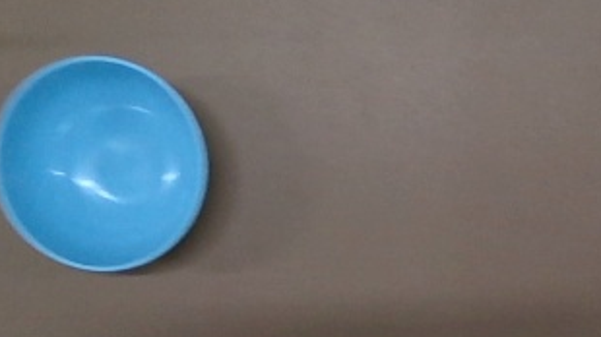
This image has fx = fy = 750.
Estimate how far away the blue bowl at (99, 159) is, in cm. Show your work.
Physical span ≈ 13.5 cm
Edge pixels: (99, 57), (99, 270)
Apparent span = 270 − 57 = 213 px
Depth = focal length × physical span / apparent span = 750 × 13.5 / 213 = 47.5 cm
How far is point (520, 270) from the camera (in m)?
0.53
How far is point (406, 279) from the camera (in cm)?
53.1
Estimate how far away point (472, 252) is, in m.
0.53
